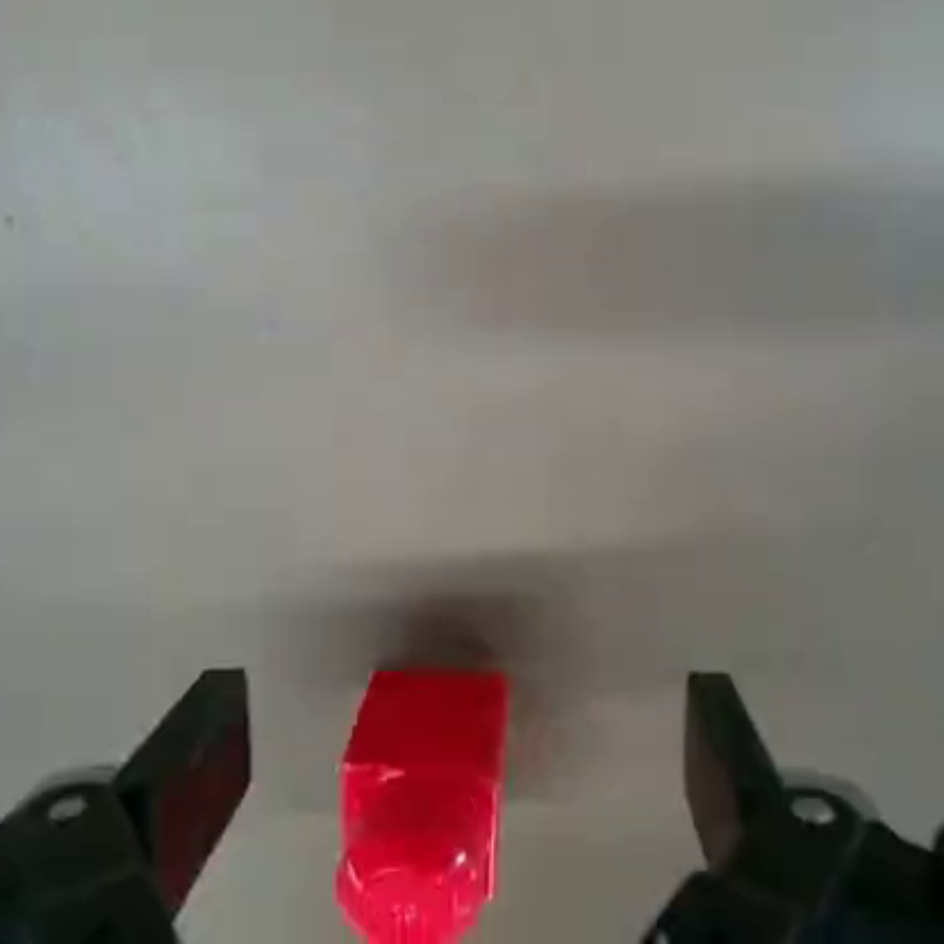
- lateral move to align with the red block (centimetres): 0.8 to the left
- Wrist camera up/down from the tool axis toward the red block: down
